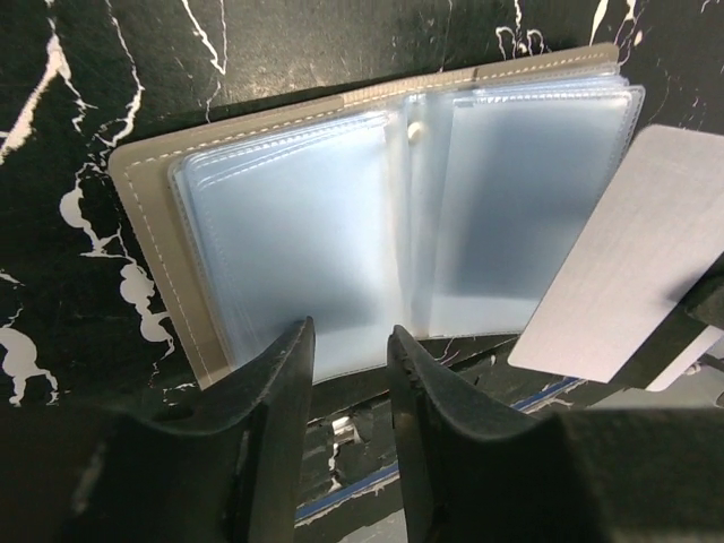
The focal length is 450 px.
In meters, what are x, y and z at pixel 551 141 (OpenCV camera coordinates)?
(0.059, -0.040, 0.132)

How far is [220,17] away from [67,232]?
0.200ft

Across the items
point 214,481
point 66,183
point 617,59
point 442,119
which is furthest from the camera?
point 617,59

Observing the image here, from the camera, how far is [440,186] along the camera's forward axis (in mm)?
140

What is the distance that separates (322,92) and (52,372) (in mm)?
107

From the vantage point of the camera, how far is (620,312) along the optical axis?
0.126 meters

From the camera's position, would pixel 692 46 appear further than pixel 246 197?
Yes

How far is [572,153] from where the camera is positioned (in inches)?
5.31

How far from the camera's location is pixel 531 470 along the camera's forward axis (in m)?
0.034

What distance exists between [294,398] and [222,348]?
5.0 cm

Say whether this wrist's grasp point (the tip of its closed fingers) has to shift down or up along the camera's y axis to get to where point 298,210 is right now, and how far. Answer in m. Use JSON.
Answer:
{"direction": "up", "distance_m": 0.037}

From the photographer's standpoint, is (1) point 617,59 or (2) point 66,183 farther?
(1) point 617,59

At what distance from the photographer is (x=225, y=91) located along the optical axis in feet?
0.343

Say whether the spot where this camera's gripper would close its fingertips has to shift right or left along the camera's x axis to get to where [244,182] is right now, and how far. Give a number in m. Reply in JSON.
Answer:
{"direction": "left", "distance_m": 0.026}

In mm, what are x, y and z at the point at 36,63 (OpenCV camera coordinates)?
(-62, -41, 85)

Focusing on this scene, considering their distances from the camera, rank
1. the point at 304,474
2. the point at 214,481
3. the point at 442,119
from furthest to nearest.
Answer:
the point at 304,474, the point at 442,119, the point at 214,481

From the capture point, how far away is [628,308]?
12.4 centimetres

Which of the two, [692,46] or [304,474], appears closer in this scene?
[692,46]

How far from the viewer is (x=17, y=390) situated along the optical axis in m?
0.120

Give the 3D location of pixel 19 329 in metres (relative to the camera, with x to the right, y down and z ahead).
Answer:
(-0.085, 0.014, 0.111)

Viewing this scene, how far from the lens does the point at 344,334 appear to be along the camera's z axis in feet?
0.522

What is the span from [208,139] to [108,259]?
0.133ft

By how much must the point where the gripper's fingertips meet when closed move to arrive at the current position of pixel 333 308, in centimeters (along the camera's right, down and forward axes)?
(-0.5, -0.8, 0.1)

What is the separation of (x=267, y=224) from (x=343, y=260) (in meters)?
0.029

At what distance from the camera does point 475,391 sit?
3.47 inches

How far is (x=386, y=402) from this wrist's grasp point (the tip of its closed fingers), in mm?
84
